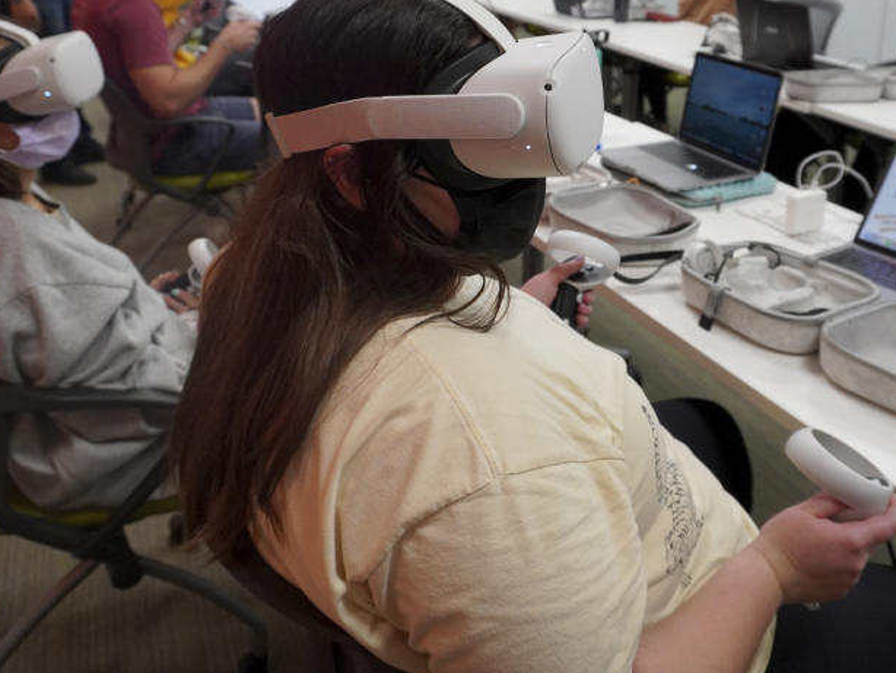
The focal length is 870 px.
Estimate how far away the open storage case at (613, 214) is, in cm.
190.2
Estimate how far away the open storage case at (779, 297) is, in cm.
155.0
